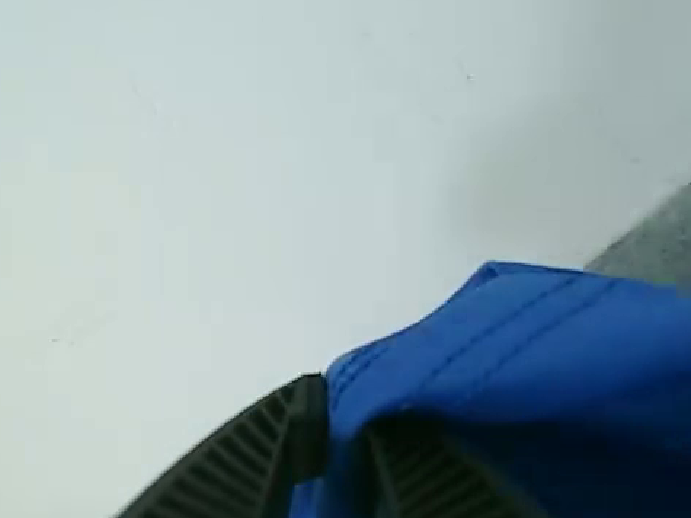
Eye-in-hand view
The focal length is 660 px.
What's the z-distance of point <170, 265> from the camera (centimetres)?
Point <170, 265> sits about 31.2 centimetres away.
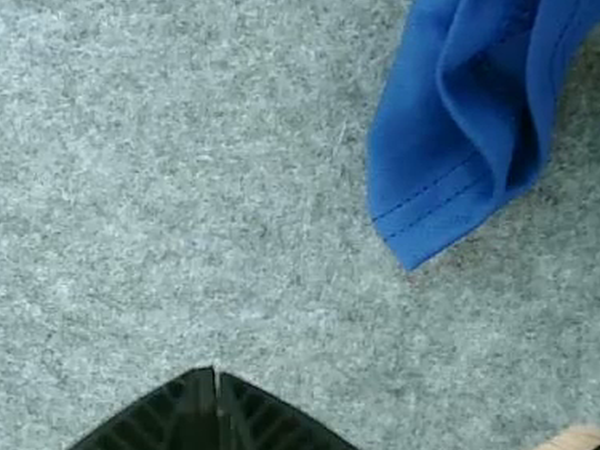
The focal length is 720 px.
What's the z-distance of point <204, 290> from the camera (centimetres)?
Point <204, 290> sits about 20.8 centimetres away.
